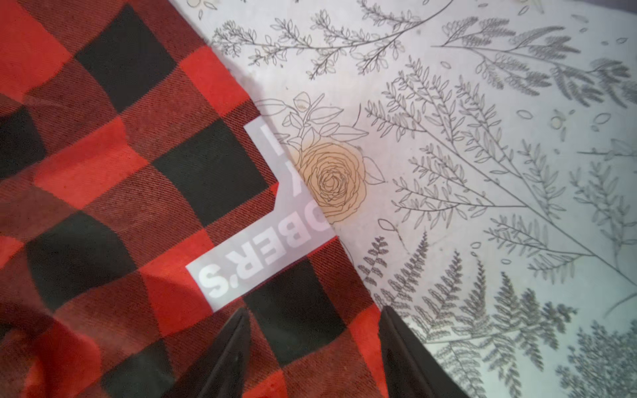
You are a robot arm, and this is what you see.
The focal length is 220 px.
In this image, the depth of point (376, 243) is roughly 11.4 cm.
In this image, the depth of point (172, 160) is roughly 11.4 cm.
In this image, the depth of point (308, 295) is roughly 11.2 cm.
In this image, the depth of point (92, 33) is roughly 11.7 cm.
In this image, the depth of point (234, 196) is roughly 11.5 cm.
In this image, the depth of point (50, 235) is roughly 11.1 cm.
